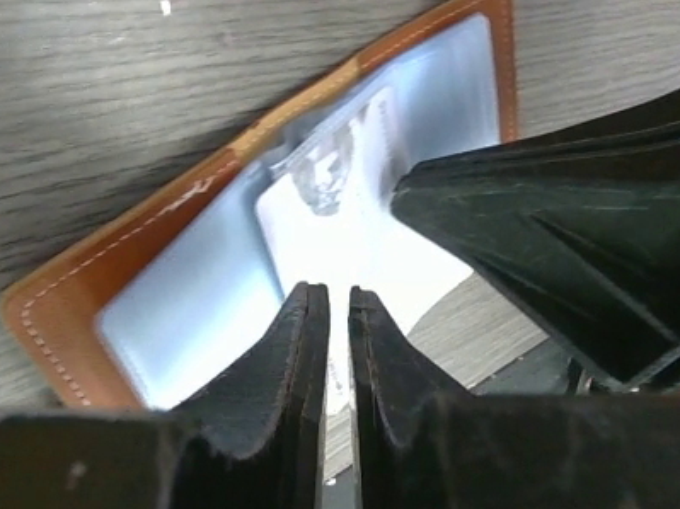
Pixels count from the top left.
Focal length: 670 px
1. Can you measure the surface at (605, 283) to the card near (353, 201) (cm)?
roughly 6.7 centimeters
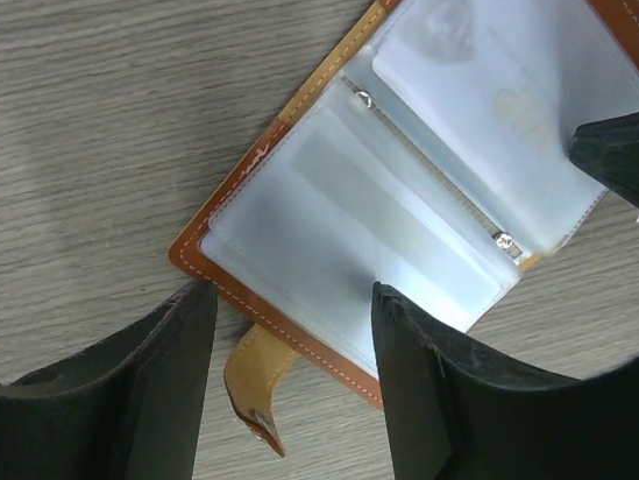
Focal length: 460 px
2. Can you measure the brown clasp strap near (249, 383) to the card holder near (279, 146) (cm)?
roughly 7.8 centimeters
